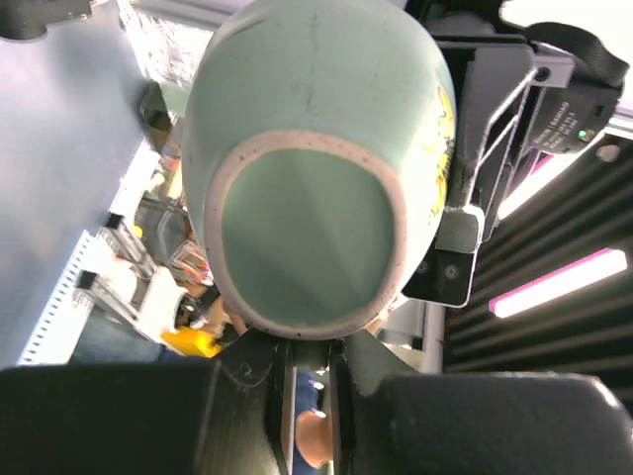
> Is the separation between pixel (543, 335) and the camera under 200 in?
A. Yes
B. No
A
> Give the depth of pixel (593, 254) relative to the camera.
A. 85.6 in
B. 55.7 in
A
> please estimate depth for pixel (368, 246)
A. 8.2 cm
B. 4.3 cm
A
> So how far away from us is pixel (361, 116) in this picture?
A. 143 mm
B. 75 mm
B
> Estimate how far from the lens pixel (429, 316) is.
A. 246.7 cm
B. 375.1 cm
B
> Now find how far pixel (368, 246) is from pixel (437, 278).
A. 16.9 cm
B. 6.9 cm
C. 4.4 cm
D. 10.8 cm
A
